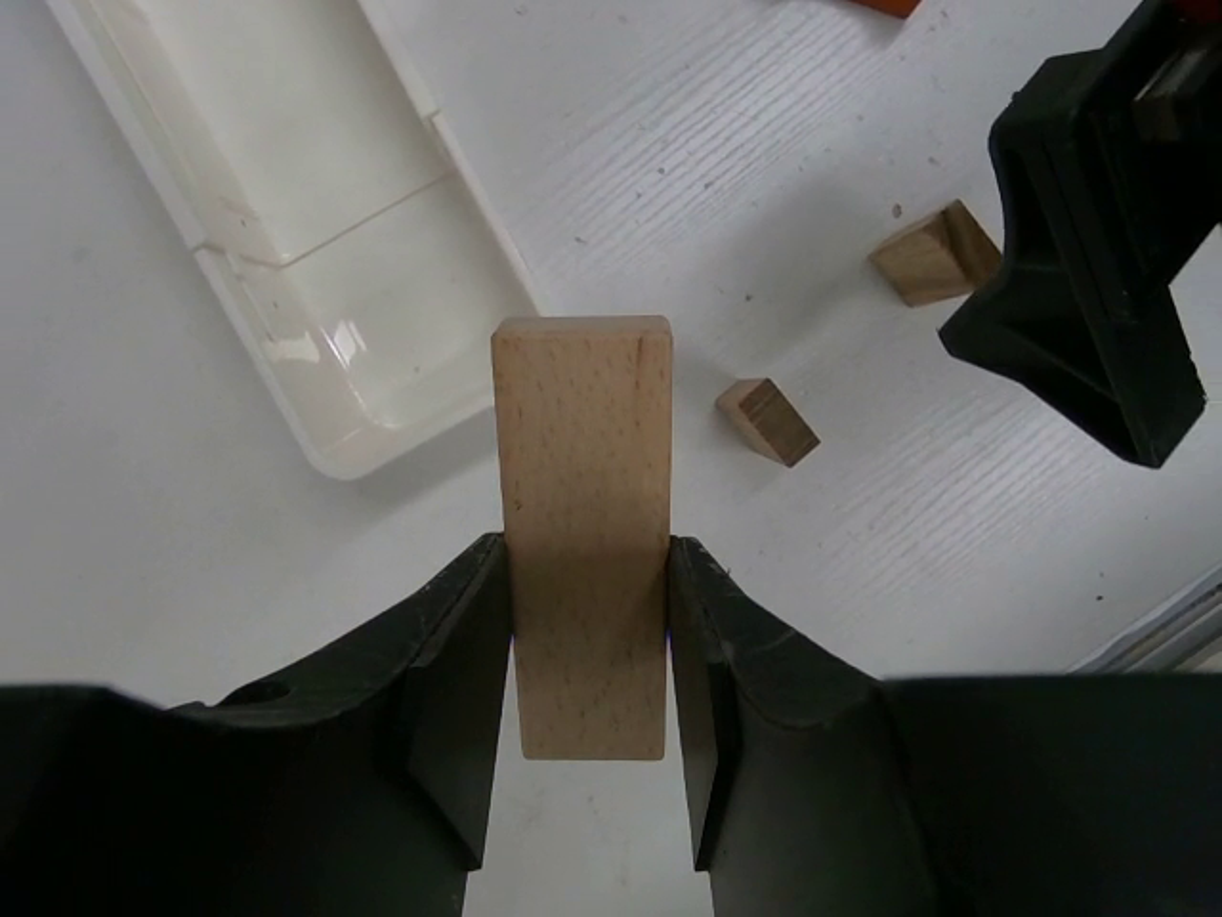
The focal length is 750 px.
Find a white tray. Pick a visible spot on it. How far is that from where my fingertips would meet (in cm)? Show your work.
Where the fingertips would meet: at (586, 550), depth ≈ 14.9 cm
White tray: at (316, 186), depth ≈ 30.3 cm
Ahead = object depth − fingertip depth = 30.3 − 14.9 = 15.4 cm
Right of the fingertips ≈ -11.7 cm
Down from the fingertips ≈ -13.2 cm
Distance = √(ahead² + right² + down²) = √(15.4² + (-11.7)² + (-13.2)²) = 23.4 cm
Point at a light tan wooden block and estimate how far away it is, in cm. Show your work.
Location: (583, 383)
Edge pixels: (506, 538), (667, 538)
Span in pixels = 667 − 506 = 161 px
Actual span ≈ 2.9 cm
Distance from the camera = focal length × actual span ÷ span in pixels = 750 × 2.9 ÷ 161 = 13.5 cm
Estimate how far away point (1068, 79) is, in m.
0.131
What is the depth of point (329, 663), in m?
0.085
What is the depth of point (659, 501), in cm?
13.4
